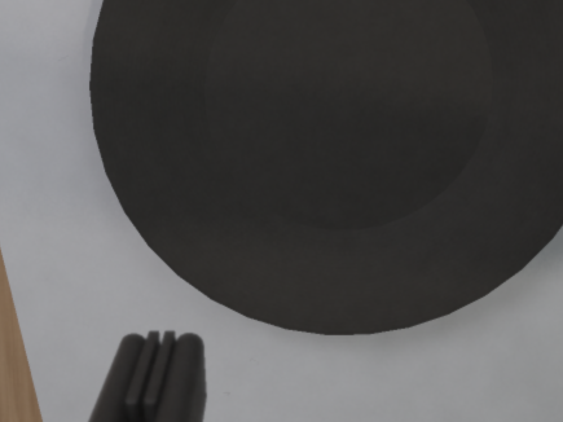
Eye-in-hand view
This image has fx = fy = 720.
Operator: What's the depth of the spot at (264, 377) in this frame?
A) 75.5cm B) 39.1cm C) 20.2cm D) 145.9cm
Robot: B
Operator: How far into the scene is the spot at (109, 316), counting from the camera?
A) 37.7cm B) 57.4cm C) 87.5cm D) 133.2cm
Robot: A
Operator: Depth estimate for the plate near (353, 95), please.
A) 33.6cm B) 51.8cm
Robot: A
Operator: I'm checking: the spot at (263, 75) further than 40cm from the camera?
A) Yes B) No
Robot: B
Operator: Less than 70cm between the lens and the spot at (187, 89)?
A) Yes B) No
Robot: A
